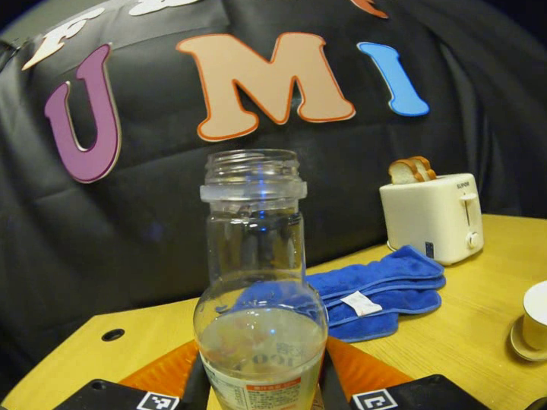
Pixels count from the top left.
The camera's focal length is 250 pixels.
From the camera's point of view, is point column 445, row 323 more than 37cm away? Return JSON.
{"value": false}
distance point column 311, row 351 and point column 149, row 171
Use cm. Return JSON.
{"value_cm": 47.3}
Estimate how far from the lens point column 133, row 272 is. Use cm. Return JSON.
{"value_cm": 45.5}
